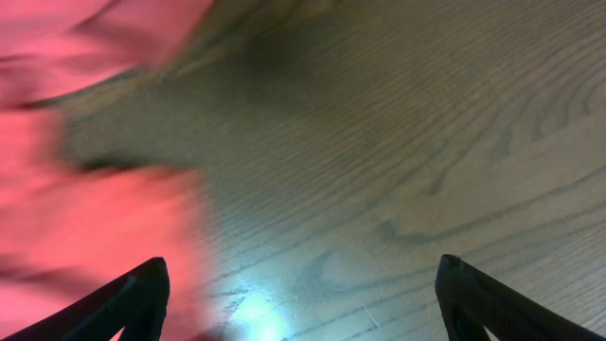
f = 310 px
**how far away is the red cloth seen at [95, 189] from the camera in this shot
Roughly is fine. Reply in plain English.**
Close to 9 in.

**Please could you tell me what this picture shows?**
It shows a wooden surface with soft-looking pinkish-red material at the left and two dark gripper tips at the bottom edge.

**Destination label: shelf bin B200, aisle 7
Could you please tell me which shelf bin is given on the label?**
Shelf bin B200

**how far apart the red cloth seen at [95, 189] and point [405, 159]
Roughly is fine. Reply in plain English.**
Roughly 10 in.

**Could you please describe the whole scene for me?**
A brown wooden surface with visible grain fills most of the view, with a bright patch of reflected light near the bottom. Blurry pinkish-red material, which looks like fabric, lies along the left side. Two dark gripper fingertips show at the bottom corners.

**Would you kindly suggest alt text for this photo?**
Blurry pinkish-red material on a brown wood-grain surface, seen between dark gripper fingers.

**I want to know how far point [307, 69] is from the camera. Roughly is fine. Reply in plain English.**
10 in from the camera.

